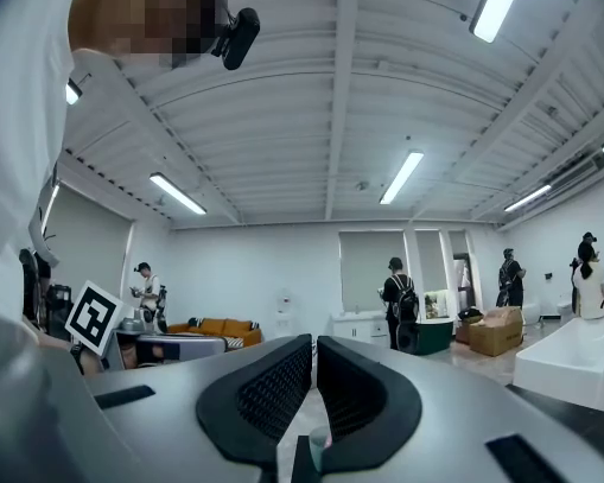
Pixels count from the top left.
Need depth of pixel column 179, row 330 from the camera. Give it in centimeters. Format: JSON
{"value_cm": 299.3}
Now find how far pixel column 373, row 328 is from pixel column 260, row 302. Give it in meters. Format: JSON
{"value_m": 2.152}
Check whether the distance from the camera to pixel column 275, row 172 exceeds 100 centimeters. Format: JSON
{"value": true}
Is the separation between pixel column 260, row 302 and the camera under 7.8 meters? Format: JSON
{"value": true}
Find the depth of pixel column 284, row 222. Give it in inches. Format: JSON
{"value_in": 143.8}
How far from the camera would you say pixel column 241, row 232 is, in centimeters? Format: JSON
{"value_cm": 385.0}
